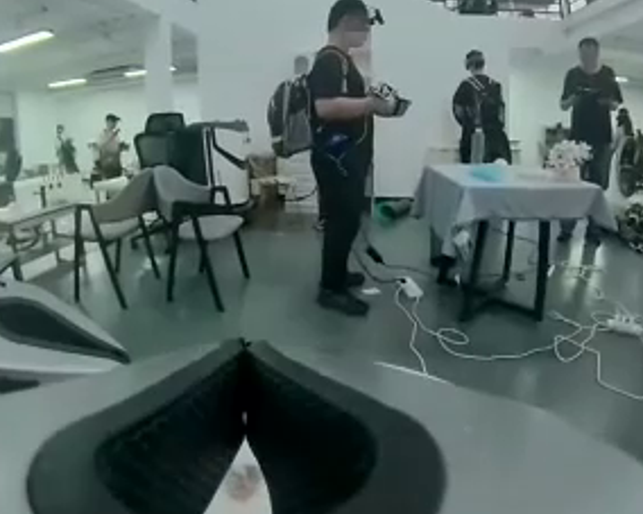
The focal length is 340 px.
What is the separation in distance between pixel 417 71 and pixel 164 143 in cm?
313.5

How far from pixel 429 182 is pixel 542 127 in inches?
219.90

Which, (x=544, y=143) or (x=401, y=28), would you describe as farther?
(x=544, y=143)

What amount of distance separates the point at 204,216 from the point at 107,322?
0.894 meters

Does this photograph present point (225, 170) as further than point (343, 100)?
Yes

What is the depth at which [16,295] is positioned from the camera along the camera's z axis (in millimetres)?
169

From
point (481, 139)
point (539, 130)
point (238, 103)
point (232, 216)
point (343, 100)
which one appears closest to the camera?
point (343, 100)

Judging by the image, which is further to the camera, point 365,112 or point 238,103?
point 238,103

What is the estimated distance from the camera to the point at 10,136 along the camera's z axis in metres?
4.115

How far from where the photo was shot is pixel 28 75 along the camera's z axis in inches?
154.67

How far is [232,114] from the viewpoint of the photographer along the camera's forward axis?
4.071 metres

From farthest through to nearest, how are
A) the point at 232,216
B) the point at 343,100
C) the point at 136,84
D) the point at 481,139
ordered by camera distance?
the point at 136,84
the point at 232,216
the point at 481,139
the point at 343,100

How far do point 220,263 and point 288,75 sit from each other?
263.7 centimetres

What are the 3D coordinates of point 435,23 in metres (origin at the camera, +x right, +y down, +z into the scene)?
(1.554, -2.768, 3.619)

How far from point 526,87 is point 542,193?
5.758 meters

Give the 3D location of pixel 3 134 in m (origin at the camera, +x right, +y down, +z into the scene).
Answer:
(-5.378, -1.822, 4.007)

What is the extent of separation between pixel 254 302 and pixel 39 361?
6.478ft

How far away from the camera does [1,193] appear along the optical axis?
3.163 m

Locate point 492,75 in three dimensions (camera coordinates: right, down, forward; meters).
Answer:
(2.264, -2.143, 3.850)

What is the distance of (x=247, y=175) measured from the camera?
11.521 feet

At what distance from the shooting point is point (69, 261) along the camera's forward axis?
233.8 cm

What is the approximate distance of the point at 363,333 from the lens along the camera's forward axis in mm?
1864

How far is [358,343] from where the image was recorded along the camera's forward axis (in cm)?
179.2
